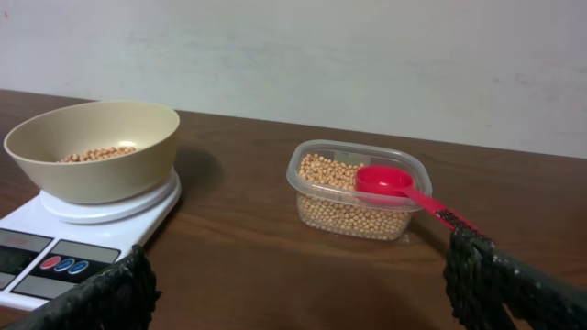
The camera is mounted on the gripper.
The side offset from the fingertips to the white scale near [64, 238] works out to 226 millimetres left.
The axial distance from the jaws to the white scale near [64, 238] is 162 millimetres.
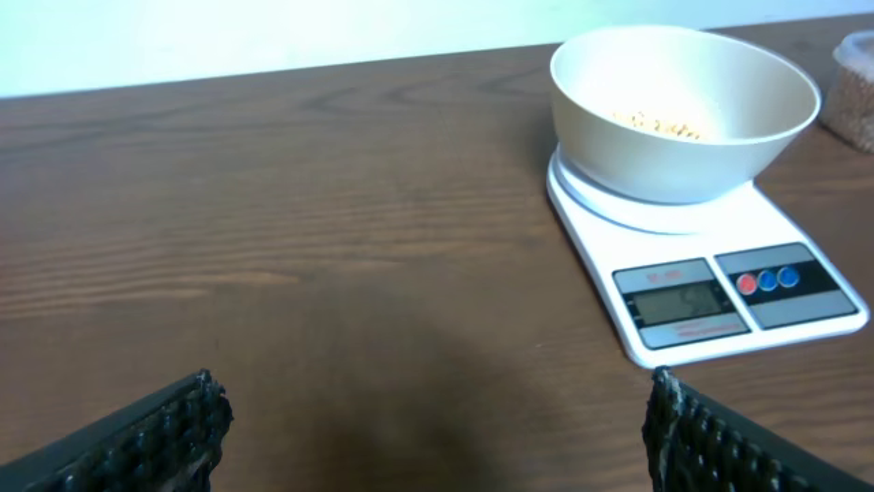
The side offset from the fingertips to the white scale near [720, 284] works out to 178 millimetres right.
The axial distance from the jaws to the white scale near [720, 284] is 169 millimetres.
